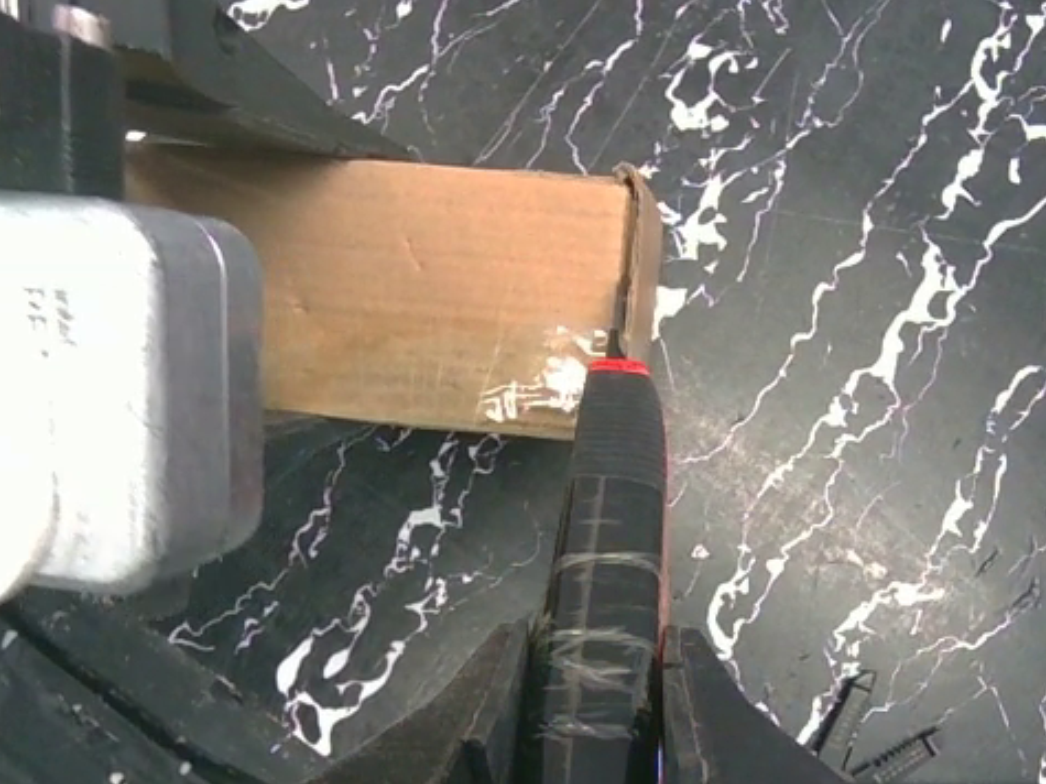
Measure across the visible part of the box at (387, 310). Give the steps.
Physical span ≈ 6.0 cm
Endpoints: (382, 421), (396, 162)
Apparent span = sqrt((396 - 382)^2 + (421 - 162)^2) = 259 px
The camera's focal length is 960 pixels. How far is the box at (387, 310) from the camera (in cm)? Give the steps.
Distance = focal length * physical span / apparent span = 960 * 6.0 / 259 = 22.2 cm
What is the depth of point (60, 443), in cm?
9.7
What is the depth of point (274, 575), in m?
0.406
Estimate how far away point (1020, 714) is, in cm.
39.9
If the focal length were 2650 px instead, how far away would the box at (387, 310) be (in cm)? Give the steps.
Distance = focal length * physical span / apparent span = 2650 * 6.0 / 259 = 61.4 cm
